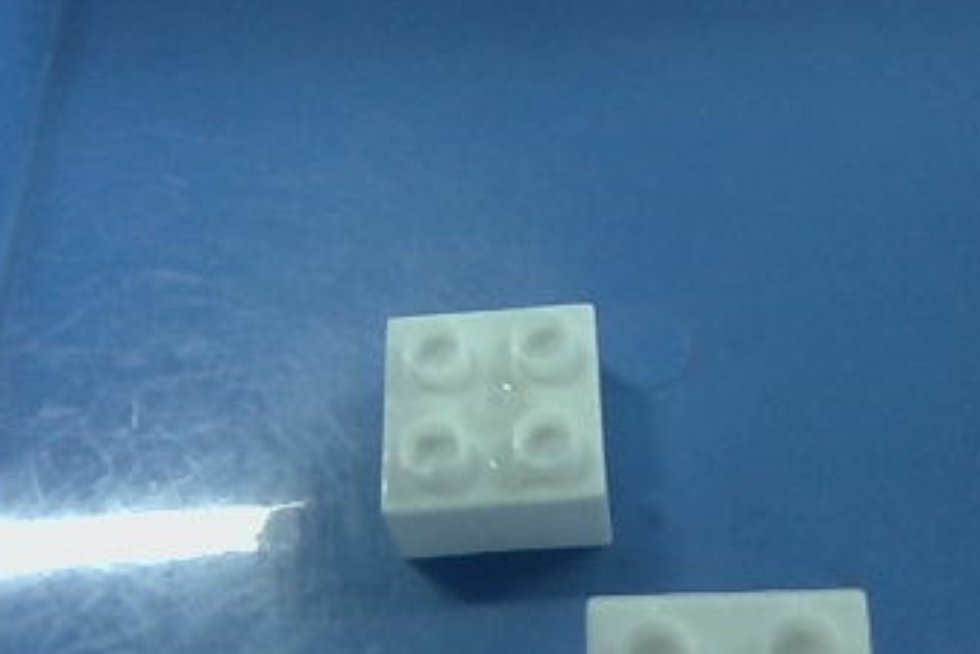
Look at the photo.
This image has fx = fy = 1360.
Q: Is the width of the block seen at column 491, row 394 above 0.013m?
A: Yep
